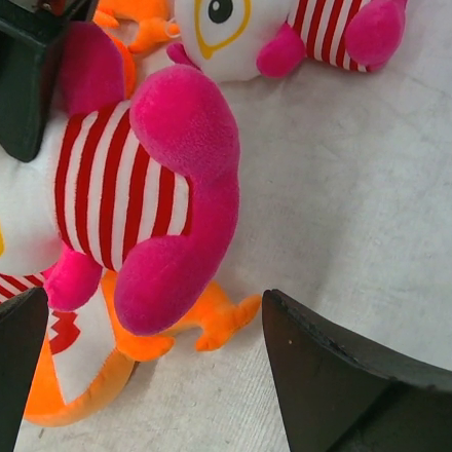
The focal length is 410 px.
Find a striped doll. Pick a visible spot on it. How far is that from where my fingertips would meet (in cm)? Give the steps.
Where the fingertips would meet: at (155, 297), depth ≈ 14.9 cm
Striped doll: at (238, 40), depth ≈ 31.8 cm
Forward = object depth - fingertip depth = 31.8 - 14.9 = 16.9 cm
Right of the fingertips ≈ 6.0 cm
Down from the fingertips ≈ -18.4 cm
Straight-line distance = √(forward² + right² + down²) = √(16.9² + 6.0² + (-18.4)²) = 25.7 cm
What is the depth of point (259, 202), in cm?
35.3
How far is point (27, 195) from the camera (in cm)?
19.6
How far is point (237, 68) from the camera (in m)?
0.334
